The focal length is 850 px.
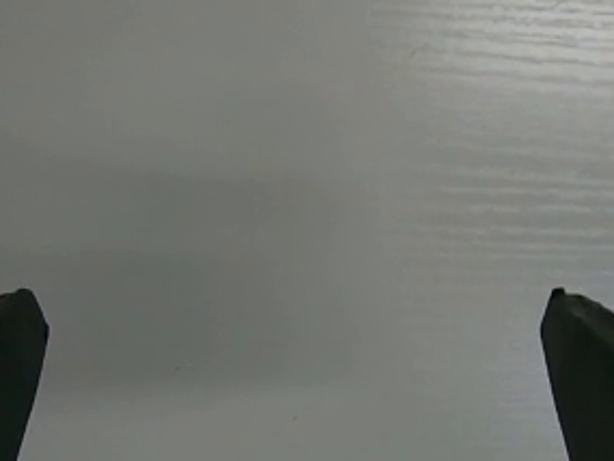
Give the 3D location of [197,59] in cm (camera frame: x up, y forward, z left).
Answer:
(5.0, 24.5, 3.2)

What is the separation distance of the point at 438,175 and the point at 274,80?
0.057m

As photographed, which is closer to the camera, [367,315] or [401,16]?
[401,16]

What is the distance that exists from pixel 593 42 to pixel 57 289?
0.178 m

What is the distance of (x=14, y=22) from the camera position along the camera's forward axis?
9.50 inches

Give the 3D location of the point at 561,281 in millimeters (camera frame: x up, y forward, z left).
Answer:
(-16, 264, -80)

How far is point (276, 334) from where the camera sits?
0.266 metres

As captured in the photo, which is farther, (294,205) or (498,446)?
(498,446)

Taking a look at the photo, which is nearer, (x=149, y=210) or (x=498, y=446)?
(x=149, y=210)

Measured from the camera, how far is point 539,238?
0.854 ft

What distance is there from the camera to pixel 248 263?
26.0 centimetres

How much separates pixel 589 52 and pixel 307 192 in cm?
9.4

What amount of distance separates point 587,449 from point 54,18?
187 mm

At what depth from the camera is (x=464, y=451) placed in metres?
0.277

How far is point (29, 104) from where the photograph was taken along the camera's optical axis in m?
0.247

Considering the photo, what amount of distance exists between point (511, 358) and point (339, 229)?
0.070 m

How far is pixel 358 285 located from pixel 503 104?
0.070 m

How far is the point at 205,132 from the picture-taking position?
0.250 m

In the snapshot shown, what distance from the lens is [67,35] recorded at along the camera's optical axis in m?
0.243

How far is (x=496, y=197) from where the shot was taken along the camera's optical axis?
257mm

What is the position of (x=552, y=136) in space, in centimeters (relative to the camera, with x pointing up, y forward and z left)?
(2.8, 25.3, -7.4)
